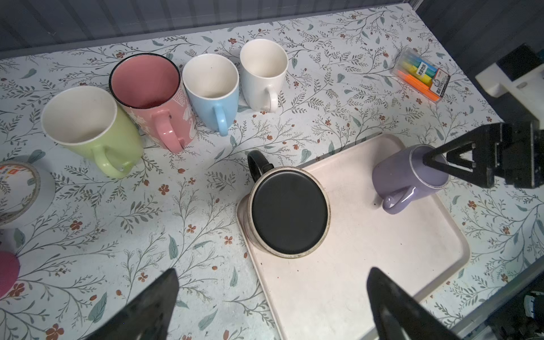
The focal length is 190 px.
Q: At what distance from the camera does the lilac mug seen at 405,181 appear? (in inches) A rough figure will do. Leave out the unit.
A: 13
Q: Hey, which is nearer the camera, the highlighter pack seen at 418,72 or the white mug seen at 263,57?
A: white mug
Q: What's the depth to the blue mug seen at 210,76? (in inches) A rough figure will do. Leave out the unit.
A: 13
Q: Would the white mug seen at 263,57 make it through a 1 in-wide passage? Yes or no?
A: no
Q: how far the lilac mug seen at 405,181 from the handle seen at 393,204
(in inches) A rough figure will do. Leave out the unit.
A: 2
